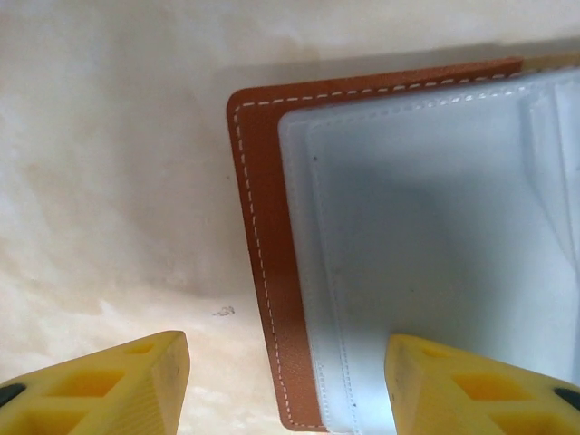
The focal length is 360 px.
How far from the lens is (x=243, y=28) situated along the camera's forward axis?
7.8 centimetres

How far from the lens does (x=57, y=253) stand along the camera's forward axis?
11.7 cm

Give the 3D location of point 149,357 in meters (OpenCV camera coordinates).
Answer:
(-0.028, 0.029, 0.075)

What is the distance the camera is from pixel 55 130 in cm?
9.9

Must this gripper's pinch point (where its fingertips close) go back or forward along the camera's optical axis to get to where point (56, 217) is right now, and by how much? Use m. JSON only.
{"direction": "forward", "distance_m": 0.018}

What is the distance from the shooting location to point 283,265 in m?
0.093

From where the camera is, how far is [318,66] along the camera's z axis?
78 millimetres

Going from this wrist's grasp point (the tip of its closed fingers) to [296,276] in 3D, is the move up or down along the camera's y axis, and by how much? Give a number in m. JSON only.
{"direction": "up", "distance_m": 0.020}

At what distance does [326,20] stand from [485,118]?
0.126 feet

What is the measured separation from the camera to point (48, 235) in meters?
0.115

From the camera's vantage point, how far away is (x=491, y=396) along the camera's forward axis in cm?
7.1

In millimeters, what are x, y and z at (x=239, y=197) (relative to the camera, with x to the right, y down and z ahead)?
(-12, -6, 94)

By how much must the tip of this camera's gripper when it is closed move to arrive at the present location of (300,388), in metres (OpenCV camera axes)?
(0.004, 0.016, 0.012)

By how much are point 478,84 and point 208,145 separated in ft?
0.203

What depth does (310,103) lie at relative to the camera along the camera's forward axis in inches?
3.11

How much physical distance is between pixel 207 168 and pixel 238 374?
0.230 feet

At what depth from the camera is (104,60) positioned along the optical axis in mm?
88

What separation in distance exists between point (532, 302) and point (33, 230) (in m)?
0.146

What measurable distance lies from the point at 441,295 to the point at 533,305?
21mm

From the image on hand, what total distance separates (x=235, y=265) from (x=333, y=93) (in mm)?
54

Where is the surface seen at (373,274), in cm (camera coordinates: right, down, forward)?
(2.2, 1.3, 8.8)

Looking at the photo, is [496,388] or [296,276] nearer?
[496,388]

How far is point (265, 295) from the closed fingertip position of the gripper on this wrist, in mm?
15

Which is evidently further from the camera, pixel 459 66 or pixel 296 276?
pixel 296 276

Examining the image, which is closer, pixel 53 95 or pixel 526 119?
pixel 526 119
